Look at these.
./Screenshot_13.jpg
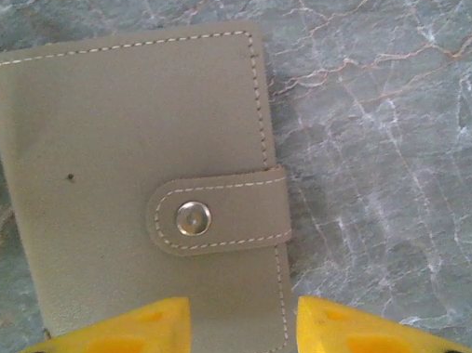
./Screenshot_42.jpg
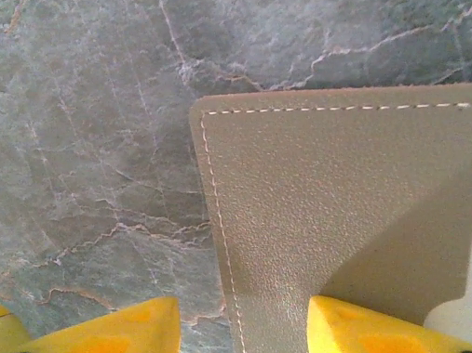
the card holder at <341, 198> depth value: 83 mm
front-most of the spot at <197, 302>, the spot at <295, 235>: The spot at <295, 235>
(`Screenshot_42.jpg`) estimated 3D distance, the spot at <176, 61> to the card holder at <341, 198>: 54 mm
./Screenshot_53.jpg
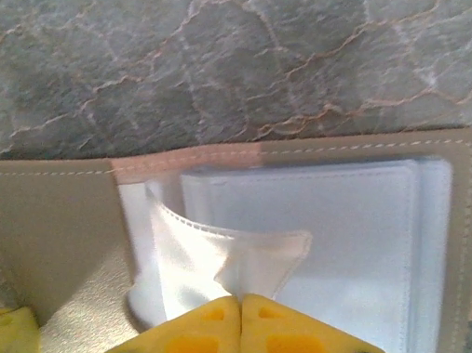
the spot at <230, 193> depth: 109 mm
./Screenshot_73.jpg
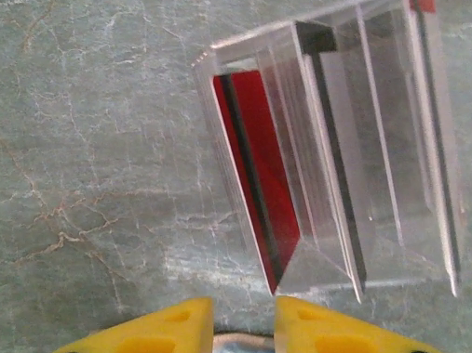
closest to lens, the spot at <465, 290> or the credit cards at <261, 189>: The credit cards at <261, 189>
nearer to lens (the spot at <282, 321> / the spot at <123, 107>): The spot at <282, 321>
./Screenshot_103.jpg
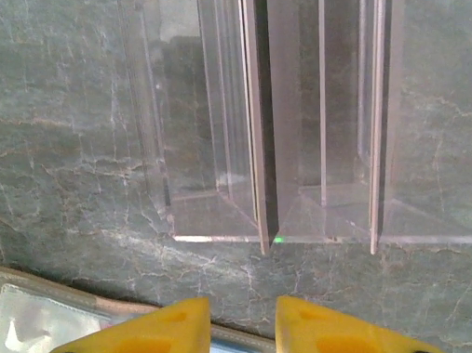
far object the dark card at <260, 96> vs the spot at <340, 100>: The spot at <340, 100>
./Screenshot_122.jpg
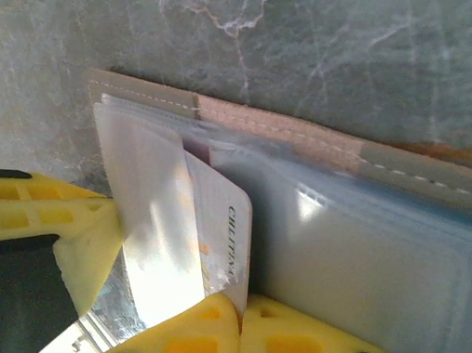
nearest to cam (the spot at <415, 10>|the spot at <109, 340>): The spot at <415, 10>
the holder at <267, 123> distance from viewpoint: 77 mm
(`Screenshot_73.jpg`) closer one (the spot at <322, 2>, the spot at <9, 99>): The spot at <322, 2>
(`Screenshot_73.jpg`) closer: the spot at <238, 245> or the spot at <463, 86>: The spot at <463, 86>
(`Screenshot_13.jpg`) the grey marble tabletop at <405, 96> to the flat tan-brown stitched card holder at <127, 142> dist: 85 mm
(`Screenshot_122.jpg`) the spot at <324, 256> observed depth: 71 mm
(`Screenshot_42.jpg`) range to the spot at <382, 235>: 82 mm
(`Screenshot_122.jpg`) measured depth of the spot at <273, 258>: 82 mm
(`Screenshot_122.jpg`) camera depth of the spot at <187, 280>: 112 mm
